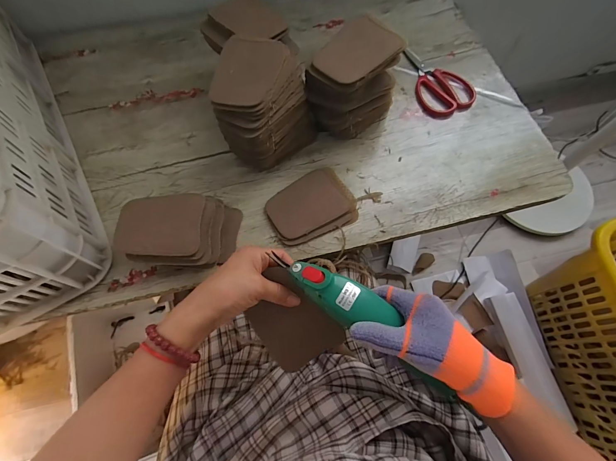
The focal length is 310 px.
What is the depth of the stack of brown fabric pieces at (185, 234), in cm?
43.8
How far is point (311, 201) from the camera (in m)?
0.471
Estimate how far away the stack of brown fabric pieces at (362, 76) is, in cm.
49.3
